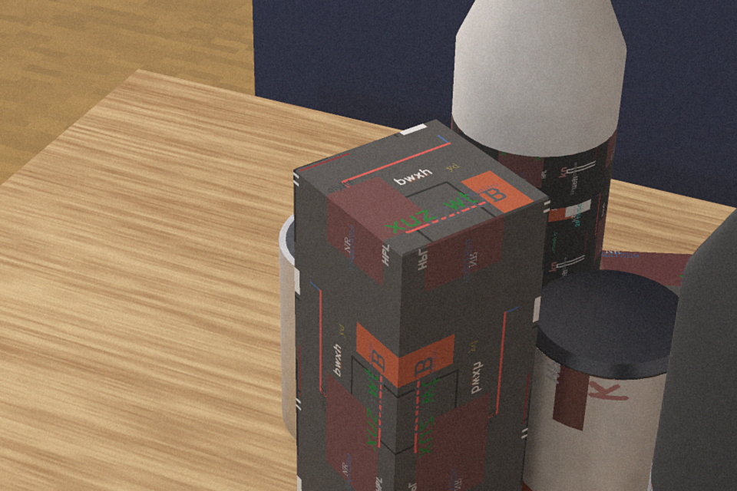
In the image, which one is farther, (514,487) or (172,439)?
(172,439)

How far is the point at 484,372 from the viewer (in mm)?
620

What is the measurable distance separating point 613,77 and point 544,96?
34 millimetres

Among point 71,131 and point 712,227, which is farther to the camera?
point 71,131

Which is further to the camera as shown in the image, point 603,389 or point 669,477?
point 603,389

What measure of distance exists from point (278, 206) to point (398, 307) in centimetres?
36.1

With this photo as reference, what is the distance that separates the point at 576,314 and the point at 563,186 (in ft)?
0.223

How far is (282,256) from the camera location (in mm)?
706

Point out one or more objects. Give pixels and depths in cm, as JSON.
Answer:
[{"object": "can", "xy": [598, 381], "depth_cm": 63.4}]

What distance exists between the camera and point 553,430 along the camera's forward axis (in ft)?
2.162

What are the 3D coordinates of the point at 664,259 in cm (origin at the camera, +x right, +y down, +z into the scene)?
(15.8, 0.8, 83.5)

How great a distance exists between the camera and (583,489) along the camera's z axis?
2.191 feet

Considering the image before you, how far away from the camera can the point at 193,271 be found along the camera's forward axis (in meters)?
0.868

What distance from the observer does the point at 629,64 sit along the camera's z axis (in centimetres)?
112.7

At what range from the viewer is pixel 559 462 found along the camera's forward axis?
666 mm

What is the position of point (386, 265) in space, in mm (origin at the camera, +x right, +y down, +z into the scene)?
(7, 7, 569)

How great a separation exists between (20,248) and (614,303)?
1.222ft

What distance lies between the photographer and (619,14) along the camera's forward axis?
1110mm
